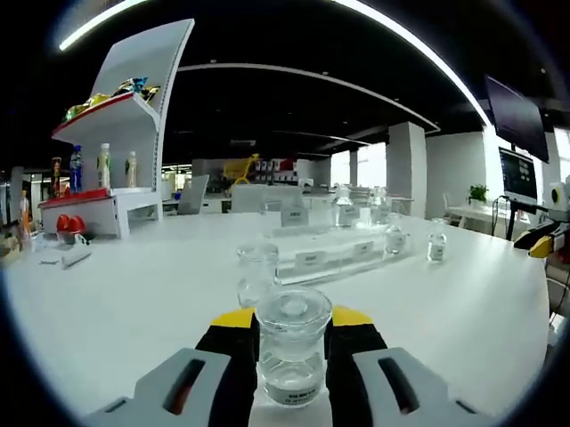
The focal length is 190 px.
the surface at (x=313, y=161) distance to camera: 5549 mm
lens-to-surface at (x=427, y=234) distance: 542 mm
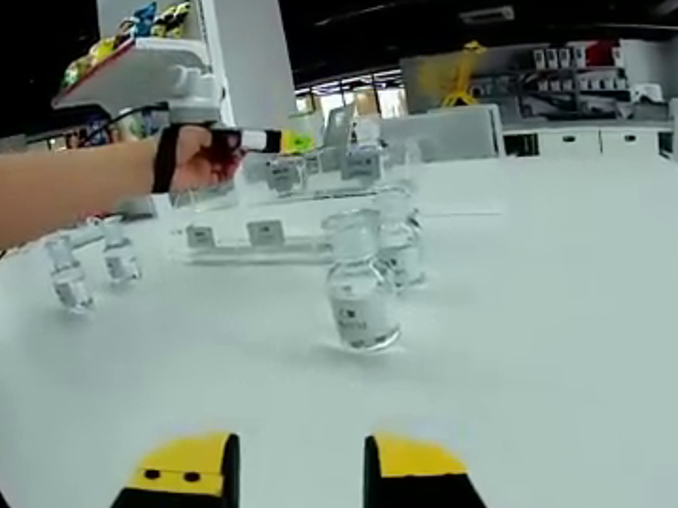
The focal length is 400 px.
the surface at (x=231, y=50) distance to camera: 2884 mm
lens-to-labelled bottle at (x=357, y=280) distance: 249 mm
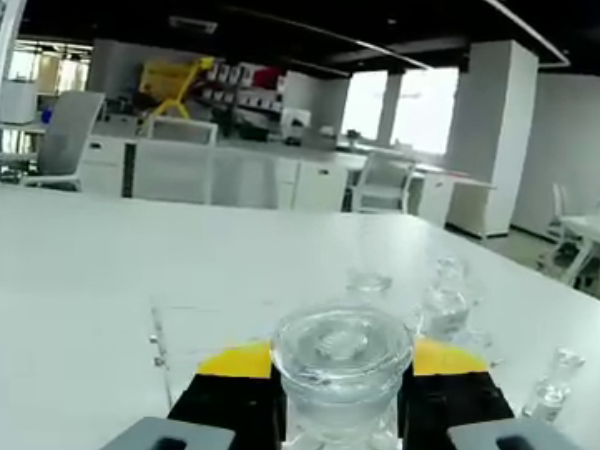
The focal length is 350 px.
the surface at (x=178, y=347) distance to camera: 377 mm
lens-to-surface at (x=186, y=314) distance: 447 mm
